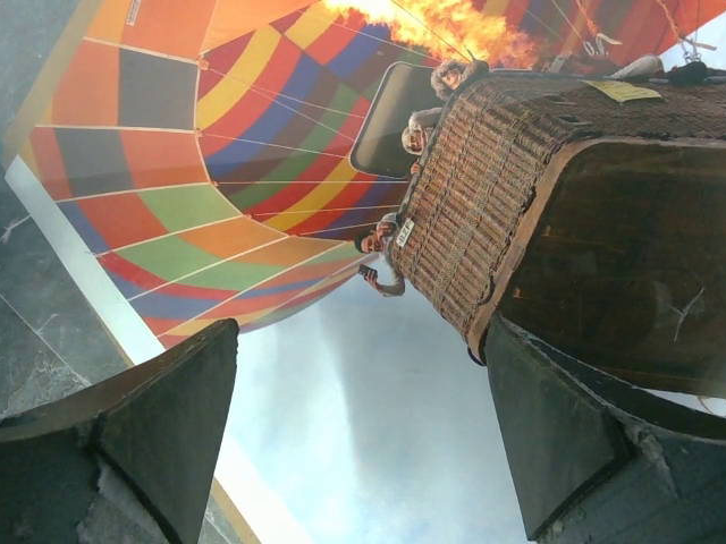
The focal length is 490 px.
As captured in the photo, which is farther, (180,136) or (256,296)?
(180,136)

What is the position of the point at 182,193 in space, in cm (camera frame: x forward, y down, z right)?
(21.3, -3.4, -7.9)

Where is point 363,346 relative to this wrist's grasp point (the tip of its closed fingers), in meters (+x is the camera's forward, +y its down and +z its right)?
(0.022, 0.009, 0.001)

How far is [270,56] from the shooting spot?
0.200m

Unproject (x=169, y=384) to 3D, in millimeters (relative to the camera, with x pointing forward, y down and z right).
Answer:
(96, 22, -38)

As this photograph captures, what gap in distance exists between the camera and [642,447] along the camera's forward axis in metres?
0.064

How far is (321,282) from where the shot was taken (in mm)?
181

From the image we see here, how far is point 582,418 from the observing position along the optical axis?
3.23 inches

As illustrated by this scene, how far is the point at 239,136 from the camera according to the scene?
0.665 feet

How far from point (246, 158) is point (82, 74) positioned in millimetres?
121

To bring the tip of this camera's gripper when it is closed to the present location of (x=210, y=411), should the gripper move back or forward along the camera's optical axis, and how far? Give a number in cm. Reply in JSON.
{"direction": "back", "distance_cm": 2.8}

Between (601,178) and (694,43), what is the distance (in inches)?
1.73

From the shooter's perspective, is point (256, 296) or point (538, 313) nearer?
point (538, 313)

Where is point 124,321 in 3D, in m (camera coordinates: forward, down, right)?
(0.220, 0.022, -0.107)

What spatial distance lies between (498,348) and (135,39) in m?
0.222

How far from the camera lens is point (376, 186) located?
17.5 centimetres

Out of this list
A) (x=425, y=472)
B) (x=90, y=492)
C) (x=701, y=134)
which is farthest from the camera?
(x=425, y=472)

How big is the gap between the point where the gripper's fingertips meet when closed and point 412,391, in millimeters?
31

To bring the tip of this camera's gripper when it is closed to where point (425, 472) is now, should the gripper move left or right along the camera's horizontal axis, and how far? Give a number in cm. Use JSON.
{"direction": "right", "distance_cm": 2.1}

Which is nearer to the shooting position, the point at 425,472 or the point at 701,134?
the point at 701,134

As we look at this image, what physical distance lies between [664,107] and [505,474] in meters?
0.117

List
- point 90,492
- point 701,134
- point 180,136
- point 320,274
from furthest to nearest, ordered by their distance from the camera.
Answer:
point 180,136 > point 320,274 > point 701,134 > point 90,492

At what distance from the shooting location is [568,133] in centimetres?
14.9

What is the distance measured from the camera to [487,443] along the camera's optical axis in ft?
0.496

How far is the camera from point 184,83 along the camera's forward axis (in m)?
0.219

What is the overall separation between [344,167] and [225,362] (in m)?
0.085

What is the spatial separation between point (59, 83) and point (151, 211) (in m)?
0.104
